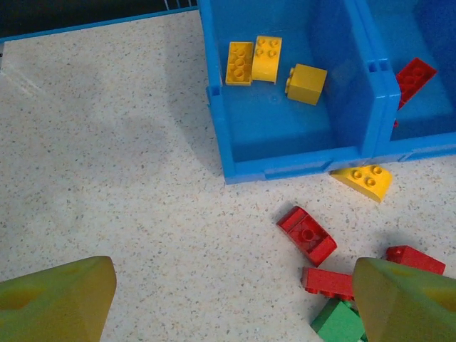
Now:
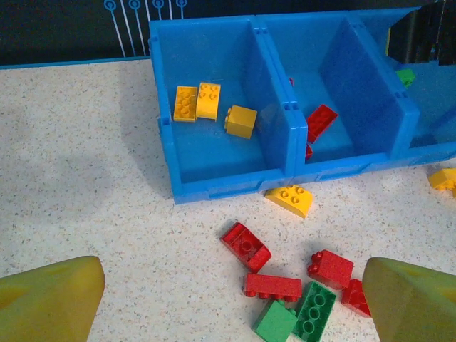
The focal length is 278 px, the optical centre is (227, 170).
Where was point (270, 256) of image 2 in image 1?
[335, 247]
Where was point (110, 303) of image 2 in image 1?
[160, 285]
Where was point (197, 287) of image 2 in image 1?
[251, 275]
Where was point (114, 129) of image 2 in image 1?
[159, 96]
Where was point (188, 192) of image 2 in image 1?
[241, 173]
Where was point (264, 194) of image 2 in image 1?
[331, 172]
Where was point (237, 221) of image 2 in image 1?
[297, 205]
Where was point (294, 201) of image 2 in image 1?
[368, 184]
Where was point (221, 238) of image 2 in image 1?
[278, 223]
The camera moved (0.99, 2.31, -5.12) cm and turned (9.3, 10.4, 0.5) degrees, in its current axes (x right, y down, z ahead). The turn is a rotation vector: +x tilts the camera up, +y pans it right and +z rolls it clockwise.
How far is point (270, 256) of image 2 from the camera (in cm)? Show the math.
In image 1: (335, 247)
Lens distortion: small
Corrected for the turn = (335, 247) rotated by (-9.3, -10.4, -0.5) degrees = (285, 292)
Disparity in y = 292 − 256 = 36 px
Pixels from centre = 292 − 170 = 122 px
Depth = (focal length × move down − pixels from centre × move ahead) ÷ disparity = (278 × 2.31 − 122 × (-5.12)) ÷ 36 = (642.18 − (-624.64)) ÷ 36 = 1266.82 ÷ 36 = 35.2 cm
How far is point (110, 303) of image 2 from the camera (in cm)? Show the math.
In image 1: (160, 285)
Lens distortion: small
Corrected for the turn = (160, 285) rotated by (-9.3, -10.4, -0.5) degrees = (96, 354)
Disparity in y = 354 − 303 = 51 px
Pixels from centre = 354 − 170 = 184 px
Depth = (focal length × move down − pixels from centre × move ahead) ÷ disparity = (278 × 2.31 − 184 × (-5.12)) ÷ 51 = (642.18 − (-942.08)) ÷ 51 = 1584.26 ÷ 51 = 31.1 cm
